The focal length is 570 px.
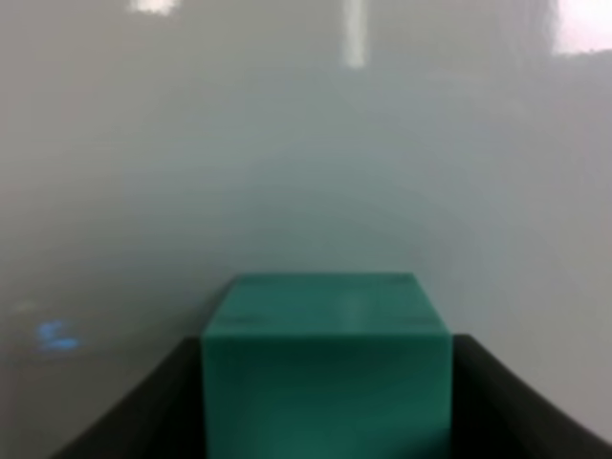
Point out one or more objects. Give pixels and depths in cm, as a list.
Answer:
- cube [325,355]: 9.7 cm

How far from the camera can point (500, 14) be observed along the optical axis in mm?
125

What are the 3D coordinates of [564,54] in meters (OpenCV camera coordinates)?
(0.057, -0.039, 0.127)

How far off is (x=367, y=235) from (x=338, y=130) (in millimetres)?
25

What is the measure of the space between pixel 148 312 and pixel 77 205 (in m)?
0.03

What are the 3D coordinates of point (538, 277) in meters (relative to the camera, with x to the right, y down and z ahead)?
(0.056, 0.011, 0.138)

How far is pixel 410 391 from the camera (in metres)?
0.10

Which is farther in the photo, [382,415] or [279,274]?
[279,274]

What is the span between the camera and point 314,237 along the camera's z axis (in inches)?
5.26

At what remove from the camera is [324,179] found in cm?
13.1

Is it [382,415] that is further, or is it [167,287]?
[167,287]

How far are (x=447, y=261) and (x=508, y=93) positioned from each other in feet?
0.13

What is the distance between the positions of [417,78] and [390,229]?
0.03 meters

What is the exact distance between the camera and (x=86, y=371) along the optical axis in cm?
13.8

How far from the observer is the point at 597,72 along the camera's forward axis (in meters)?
0.13

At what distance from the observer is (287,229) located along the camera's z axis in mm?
133

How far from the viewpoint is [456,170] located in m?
0.13
